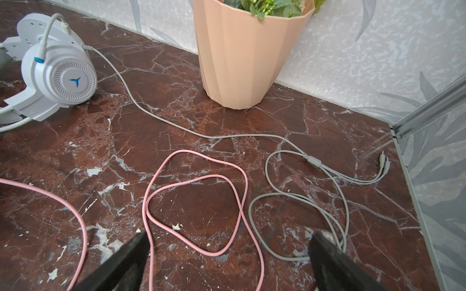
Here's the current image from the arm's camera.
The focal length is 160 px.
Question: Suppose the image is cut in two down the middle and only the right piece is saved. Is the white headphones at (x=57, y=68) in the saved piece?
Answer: No

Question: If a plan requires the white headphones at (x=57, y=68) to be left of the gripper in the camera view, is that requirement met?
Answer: Yes

